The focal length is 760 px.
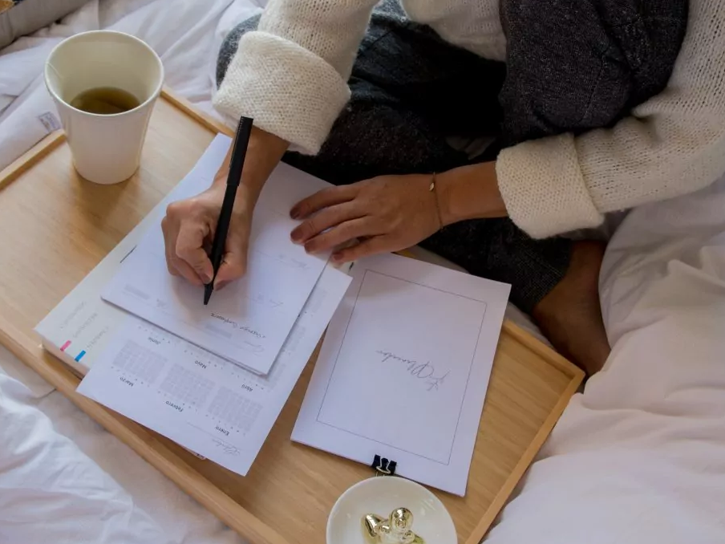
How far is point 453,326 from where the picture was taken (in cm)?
79

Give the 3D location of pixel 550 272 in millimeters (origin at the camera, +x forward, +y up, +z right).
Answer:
(844, 0, 206)

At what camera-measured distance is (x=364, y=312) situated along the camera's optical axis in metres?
0.79

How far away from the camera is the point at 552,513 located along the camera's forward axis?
66 cm

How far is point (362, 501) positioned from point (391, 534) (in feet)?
0.19

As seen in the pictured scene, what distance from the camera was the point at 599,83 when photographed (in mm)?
691

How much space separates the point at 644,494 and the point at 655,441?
6 cm

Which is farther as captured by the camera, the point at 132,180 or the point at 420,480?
the point at 132,180

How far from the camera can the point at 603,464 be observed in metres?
0.68

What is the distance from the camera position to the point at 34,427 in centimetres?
68

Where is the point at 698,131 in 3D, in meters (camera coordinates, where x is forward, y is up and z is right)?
(0.66, 0.12, 0.29)

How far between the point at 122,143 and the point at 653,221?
56 centimetres

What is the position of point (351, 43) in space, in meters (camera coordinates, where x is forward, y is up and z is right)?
(0.81, 0.24, -0.01)

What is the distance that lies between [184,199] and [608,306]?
46 cm

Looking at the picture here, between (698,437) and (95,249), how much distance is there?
60cm

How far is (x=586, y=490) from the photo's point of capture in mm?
668

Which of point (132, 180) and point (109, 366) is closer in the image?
point (109, 366)

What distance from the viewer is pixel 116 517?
0.67 meters

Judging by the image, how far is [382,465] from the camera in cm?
71

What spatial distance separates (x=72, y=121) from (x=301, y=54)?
23 centimetres
